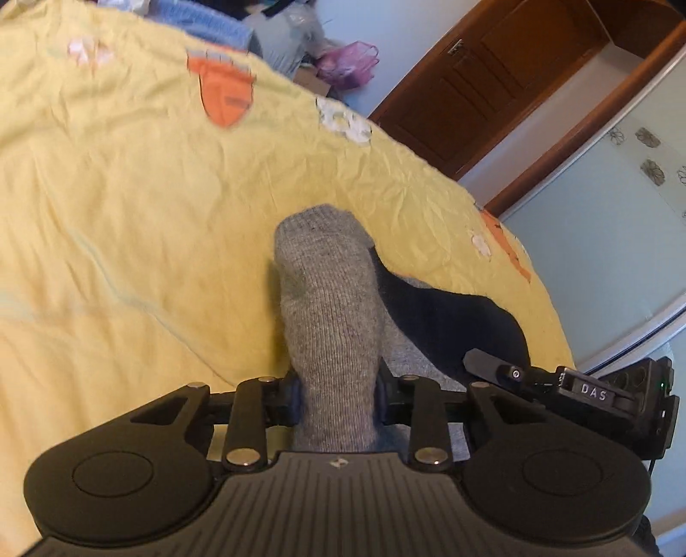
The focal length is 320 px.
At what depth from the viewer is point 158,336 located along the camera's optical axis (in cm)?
12.6

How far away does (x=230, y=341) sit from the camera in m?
0.15

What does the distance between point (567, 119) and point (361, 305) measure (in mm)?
2508

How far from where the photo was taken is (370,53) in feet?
4.66

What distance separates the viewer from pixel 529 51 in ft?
4.82

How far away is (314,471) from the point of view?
55 millimetres

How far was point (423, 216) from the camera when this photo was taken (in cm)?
38.2

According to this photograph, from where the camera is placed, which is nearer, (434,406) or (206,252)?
(434,406)

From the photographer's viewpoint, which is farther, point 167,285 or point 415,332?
point 415,332

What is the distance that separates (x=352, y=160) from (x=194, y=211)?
0.21 m

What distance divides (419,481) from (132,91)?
0.999ft

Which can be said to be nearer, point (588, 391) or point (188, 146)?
point (588, 391)

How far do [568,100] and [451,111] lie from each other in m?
0.96

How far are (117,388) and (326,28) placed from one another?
212.5cm

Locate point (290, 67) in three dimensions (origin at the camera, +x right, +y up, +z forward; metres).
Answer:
(-0.230, 1.060, 1.283)

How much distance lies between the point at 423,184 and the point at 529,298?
0.28 metres

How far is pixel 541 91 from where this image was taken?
5.595 ft

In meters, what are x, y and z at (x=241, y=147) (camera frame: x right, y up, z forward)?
(-0.081, 0.115, 0.243)

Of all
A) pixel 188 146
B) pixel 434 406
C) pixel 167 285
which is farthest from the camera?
pixel 188 146

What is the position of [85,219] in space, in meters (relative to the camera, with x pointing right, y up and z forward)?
(-0.136, 0.035, 0.130)

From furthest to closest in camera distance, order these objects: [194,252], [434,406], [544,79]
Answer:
[544,79] > [194,252] > [434,406]

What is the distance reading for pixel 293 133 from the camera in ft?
0.98

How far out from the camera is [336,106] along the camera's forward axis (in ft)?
1.34
